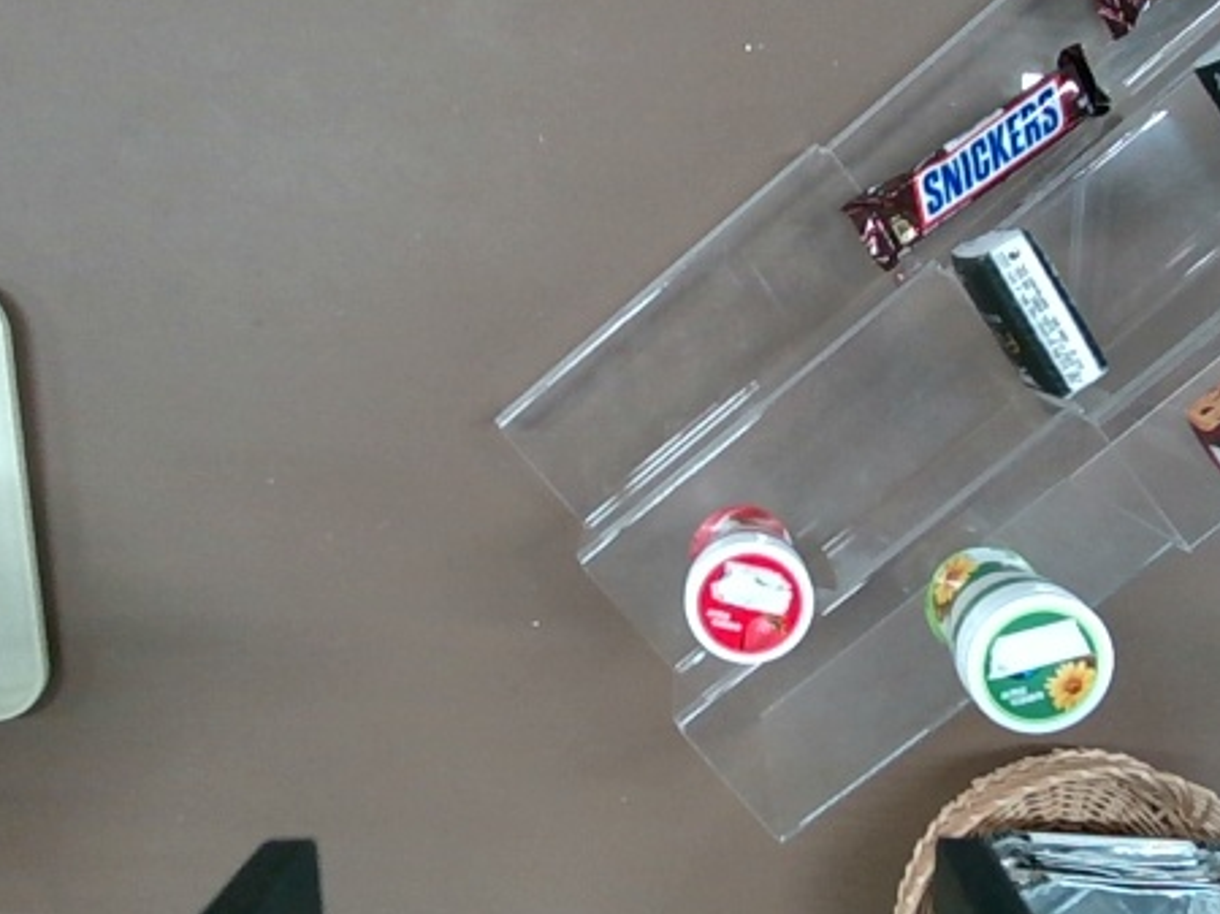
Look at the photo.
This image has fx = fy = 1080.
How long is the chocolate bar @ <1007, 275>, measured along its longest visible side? 74 millimeters
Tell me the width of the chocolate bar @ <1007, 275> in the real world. 33 millimeters
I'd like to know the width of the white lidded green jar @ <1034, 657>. 49 millimeters
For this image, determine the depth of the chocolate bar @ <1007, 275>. 426 millimeters
